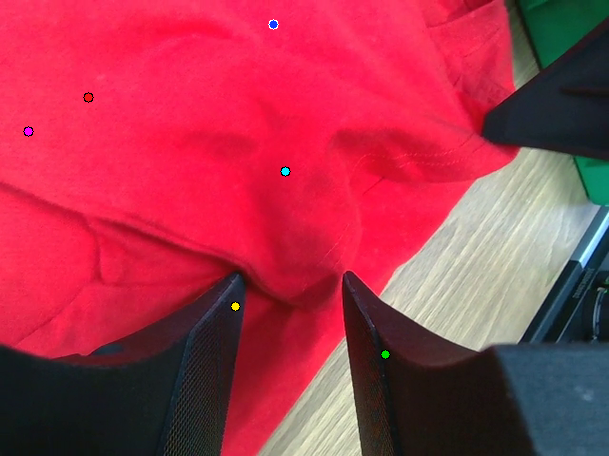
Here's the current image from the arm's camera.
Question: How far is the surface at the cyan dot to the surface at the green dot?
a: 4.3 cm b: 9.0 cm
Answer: b

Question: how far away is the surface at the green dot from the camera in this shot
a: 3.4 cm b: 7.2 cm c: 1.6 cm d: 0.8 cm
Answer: b

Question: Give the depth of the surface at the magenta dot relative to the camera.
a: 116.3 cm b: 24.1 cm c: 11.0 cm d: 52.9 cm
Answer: c

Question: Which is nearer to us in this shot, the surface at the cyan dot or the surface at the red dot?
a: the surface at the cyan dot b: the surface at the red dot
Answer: b

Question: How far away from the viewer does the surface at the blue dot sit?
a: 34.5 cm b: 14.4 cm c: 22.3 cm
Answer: b

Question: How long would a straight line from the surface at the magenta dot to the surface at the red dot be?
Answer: 2.1 cm

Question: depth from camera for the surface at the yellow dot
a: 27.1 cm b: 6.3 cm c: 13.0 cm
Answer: c

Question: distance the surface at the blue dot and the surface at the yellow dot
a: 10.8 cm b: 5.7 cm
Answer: a

